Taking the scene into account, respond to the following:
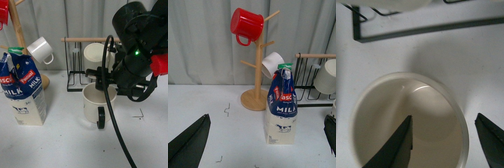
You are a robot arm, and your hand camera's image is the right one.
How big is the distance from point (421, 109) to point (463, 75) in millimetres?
72

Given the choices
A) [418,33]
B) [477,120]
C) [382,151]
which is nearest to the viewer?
[382,151]

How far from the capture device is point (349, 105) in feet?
0.755

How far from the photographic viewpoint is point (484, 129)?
0.085 meters

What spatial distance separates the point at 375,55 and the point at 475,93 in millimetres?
153

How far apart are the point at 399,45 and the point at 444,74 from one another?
0.078m

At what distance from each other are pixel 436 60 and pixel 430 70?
16 mm

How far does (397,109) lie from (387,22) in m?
0.131

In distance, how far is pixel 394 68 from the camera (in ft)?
0.673

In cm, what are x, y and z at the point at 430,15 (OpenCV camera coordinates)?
(1.5, -9.4, 19.0)

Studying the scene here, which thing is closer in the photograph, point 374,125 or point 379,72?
point 374,125

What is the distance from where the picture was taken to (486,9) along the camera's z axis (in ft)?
0.550

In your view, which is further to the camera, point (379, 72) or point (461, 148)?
point (379, 72)

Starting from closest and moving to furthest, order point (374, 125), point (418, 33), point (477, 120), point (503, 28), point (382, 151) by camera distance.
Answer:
point (382, 151) → point (477, 120) → point (374, 125) → point (503, 28) → point (418, 33)

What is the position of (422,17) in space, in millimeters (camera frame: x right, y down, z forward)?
(4, -92, 194)

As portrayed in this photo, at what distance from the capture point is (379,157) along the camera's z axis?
6.4 centimetres

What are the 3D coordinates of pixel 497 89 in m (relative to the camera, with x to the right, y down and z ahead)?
(0.093, 0.006, 0.163)

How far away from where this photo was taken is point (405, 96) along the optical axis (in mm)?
189

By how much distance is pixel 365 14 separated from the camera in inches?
8.70

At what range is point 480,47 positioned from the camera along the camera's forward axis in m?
0.170

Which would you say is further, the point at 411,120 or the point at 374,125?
the point at 374,125

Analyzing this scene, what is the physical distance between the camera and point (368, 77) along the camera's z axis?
0.218 metres

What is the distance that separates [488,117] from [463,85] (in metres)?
0.049
